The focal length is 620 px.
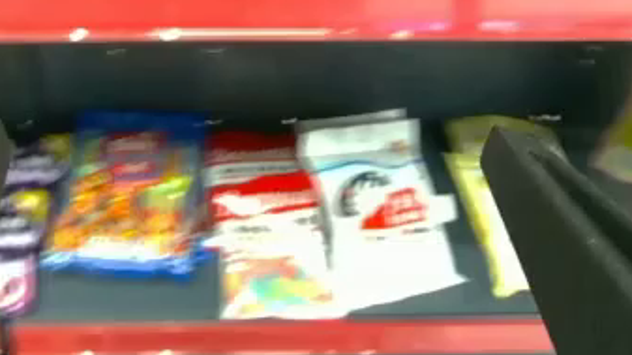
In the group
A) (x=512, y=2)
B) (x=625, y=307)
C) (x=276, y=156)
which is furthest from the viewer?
(x=276, y=156)

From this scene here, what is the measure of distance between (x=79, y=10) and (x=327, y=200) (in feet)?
1.414

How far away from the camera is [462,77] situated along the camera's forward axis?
0.833m

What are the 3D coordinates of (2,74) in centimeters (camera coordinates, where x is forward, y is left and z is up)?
(71.8, 39.5, 13.0)

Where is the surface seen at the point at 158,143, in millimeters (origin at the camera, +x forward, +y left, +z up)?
(743, 197, 40)

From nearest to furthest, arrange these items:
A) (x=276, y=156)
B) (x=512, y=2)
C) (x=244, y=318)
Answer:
(x=512, y=2) → (x=244, y=318) → (x=276, y=156)

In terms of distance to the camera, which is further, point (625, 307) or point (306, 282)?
point (306, 282)

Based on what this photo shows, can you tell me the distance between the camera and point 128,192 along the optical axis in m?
0.691

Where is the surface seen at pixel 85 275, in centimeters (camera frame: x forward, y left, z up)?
(64.2, 25.3, -10.9)

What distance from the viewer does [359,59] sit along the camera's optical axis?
2.577 feet

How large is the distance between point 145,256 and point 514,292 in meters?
0.402

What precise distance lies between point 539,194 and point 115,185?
0.640m

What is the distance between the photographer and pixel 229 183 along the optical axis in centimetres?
72.4

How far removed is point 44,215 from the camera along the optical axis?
676 millimetres

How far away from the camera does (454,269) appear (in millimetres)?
725

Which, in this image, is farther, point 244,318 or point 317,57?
point 317,57

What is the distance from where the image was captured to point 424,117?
874 millimetres

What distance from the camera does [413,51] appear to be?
2.588ft

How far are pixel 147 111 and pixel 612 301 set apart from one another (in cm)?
74.5

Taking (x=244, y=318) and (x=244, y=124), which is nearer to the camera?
(x=244, y=318)

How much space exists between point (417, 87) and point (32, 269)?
0.528m

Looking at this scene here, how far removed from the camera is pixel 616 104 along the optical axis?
2.977ft

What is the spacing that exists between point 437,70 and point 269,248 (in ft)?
1.073
